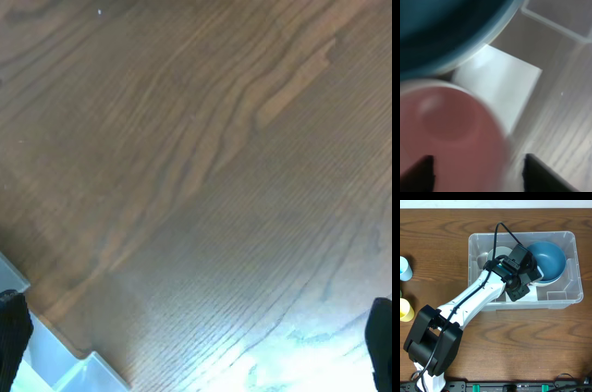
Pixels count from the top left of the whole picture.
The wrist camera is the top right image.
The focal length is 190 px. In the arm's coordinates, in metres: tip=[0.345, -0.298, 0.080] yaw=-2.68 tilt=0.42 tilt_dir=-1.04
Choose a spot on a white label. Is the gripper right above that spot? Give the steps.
White label: pixel (499, 80)
Going straight down, the gripper lands at: (475, 132)
Offset right in the image ~ 0.021 m
Offset up in the image ~ 0.047 m
Image right, in the arm's axes = (cos(yaw), sin(yaw)) = (cos(-2.68), sin(-2.68)) = (-0.895, -0.445)
Image up, in the arm's axes = (-sin(yaw), cos(yaw)) = (0.445, -0.895)
Move = offset right * image right + offset up * image up = 0.021 * (-0.895, -0.445) + 0.047 * (0.445, -0.895) = (0.002, -0.051) m
Goal = tip + move = (0.345, -0.298) + (0.002, -0.051) = (0.347, -0.349) m
Length of the move = sqrt(0.002**2 + (-0.051)**2) = 0.051 m
Lined up (within 0.02 m)? 0.051 >= 0.02, so no
